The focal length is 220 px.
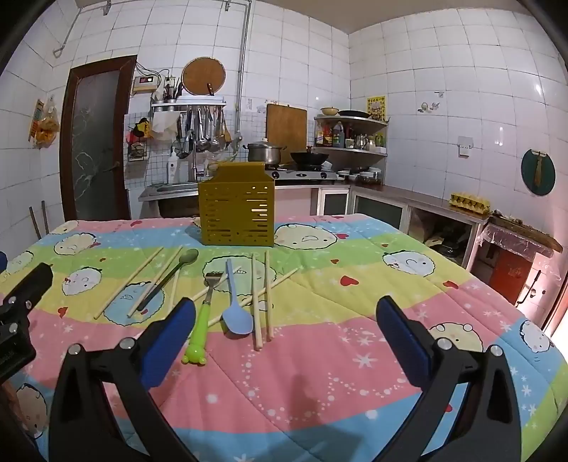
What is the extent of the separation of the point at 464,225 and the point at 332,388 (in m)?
1.645

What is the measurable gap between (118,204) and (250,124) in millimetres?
1305

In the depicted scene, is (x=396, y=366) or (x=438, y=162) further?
(x=438, y=162)

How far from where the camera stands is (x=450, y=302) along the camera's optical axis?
0.229 m

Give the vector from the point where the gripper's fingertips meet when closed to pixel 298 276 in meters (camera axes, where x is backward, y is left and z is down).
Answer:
(-0.199, -0.020, 0.029)

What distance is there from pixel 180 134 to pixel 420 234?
6.233ft

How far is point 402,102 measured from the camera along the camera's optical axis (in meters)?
1.627

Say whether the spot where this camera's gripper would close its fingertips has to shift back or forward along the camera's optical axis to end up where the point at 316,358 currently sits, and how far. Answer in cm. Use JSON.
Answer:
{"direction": "forward", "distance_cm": 5.1}

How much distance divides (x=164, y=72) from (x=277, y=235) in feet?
5.673

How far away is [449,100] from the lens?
1204mm

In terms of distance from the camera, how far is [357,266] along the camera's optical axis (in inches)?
13.63

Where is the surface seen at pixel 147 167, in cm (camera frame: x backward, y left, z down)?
(-140.7, 107.2, -51.6)

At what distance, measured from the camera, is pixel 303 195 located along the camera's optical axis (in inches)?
62.55

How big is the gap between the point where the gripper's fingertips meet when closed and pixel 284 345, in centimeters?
10.1

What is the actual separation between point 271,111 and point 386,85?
4.124ft

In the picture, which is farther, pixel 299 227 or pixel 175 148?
pixel 175 148

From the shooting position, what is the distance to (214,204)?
1.362ft

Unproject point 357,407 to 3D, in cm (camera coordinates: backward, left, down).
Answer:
(-12.5, -5.7, 13.7)

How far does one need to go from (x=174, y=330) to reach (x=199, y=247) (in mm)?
364

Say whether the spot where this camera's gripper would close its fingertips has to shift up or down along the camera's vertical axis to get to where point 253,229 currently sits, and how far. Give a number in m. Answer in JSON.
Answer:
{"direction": "up", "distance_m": 0.044}

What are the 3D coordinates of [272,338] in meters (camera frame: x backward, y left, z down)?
(-0.203, 0.013, 0.106)

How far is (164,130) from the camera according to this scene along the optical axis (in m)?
1.264

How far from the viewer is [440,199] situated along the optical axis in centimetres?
147.1

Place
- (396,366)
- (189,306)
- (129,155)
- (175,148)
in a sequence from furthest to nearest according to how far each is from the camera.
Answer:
(175,148) > (129,155) > (396,366) > (189,306)

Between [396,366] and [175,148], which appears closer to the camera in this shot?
[396,366]

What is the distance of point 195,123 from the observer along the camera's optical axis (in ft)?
4.662

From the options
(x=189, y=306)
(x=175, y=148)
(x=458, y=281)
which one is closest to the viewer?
(x=189, y=306)
